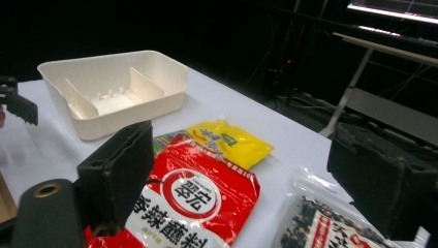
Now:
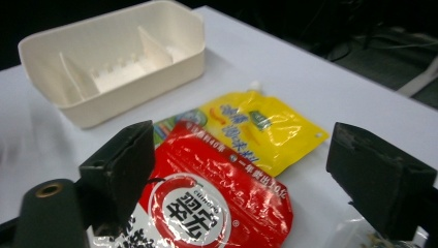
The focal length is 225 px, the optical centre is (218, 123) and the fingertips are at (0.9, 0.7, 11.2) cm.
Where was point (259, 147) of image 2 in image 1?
[231, 155]
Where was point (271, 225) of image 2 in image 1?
[247, 197]
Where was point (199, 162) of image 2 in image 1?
[193, 161]
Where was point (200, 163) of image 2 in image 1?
[194, 162]
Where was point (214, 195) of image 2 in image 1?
[207, 182]
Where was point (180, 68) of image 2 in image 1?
[168, 101]
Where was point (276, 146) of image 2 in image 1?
[242, 154]
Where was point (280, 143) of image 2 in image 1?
[244, 153]
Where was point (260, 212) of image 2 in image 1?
[240, 190]
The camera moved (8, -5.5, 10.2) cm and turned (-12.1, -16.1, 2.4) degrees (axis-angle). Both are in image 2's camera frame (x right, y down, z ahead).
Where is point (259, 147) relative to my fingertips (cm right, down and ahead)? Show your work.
Match in image 1: (231, 155)
Lens distortion: small
With the camera's turn undone = (231, 155) rotated by (12.1, 16.1, -2.4) degrees = (298, 105)
Disparity in y = 105 − 147 = -42 px
Pixels from centre = 105 − 123 = -18 px
Depth = (focal length × move down − pixels from centre × move ahead) / disparity = (225 × (-5.5) − (-18) × 10.2) / (-42) = (-1237.5 − (-183.6)) / (-42) = -1053.9 / (-42) = 25.1 cm
Right of the camera = (x − centre x) × depth / focal length = (259 − 218) × 25.1 / 225 = 4.6 cm
Down from the camera = (y − centre y) × depth / focal length = (147 − 123) × 25.1 / 225 = 2.7 cm
From the fingertips = (right, down, depth) − fingertips = (4.6, 2.7, 25.1) − (0.9, 0.7, 11.2) = (3.7, 2.0, 13.9) cm
Is that point where the fingertips would close? no
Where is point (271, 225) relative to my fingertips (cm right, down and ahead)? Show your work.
Match in image 1: (247, 197)
Lens distortion: small
With the camera's turn undone = (247, 197) rotated by (12.1, 16.1, -2.4) degrees = (315, 148)
Disparity in y = 148 − 225 = -77 px
Pixels from centre = 148 − 123 = 25 px
Depth = (focal length × move down − pixels from centre × move ahead) / disparity = (225 × (-5.5) − 25 × 10.2) / (-77) = (-1237.5 − 255) / (-77) = -1492.5 / (-77) = 19.4 cm
Right of the camera = (x − centre x) × depth / focal length = (271 − 218) × 19.4 / 225 = 4.6 cm
Down from the camera = (y − centre y) × depth / focal length = (225 − 123) × 19.4 / 225 = 8.8 cm
From the fingertips = (right, down, depth) − fingertips = (4.6, 8.8, 19.4) − (0.9, 0.7, 11.2) = (3.7, 8.1, 8.2) cm
Is that point where the fingertips would close? no
